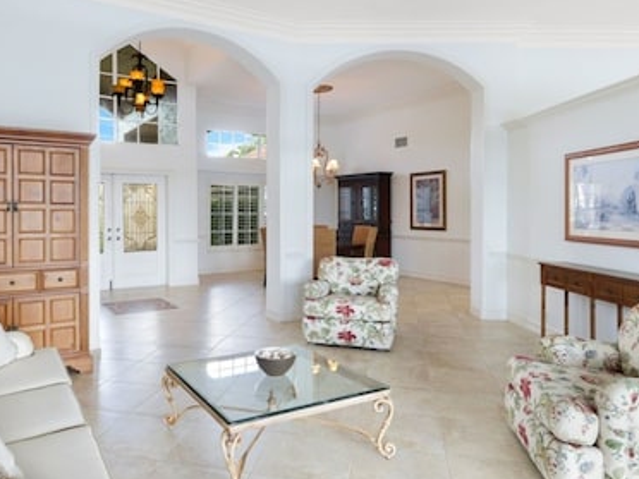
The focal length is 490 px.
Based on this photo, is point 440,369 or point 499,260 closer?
point 440,369

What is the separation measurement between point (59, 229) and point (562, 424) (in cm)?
334

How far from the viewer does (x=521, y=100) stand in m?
5.59

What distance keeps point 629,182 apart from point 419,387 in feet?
7.71

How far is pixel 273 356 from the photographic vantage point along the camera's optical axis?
266 cm

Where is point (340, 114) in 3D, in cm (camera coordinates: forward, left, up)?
(995, -39, 258)

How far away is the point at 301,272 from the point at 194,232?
3.30 meters

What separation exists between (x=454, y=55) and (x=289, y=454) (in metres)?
4.49

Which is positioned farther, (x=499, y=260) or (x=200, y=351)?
(x=499, y=260)

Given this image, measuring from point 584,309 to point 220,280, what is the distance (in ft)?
18.3

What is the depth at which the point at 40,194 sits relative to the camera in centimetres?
335

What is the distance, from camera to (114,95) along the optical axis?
6935 millimetres

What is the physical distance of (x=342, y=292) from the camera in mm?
4942

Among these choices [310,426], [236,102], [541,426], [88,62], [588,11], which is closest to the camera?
[541,426]

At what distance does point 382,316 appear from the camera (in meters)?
4.50

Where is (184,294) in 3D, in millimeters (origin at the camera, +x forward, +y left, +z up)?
(7163, 2060, -820)

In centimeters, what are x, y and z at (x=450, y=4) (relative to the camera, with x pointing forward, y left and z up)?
(472, -122, 225)

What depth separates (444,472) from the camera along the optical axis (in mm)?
2523

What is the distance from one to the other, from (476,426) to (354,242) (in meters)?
6.48

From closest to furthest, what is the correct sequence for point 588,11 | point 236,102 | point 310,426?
point 310,426
point 588,11
point 236,102

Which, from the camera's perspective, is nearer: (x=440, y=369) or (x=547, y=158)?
(x=440, y=369)

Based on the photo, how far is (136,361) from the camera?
13.1 feet

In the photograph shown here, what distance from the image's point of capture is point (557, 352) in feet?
9.69
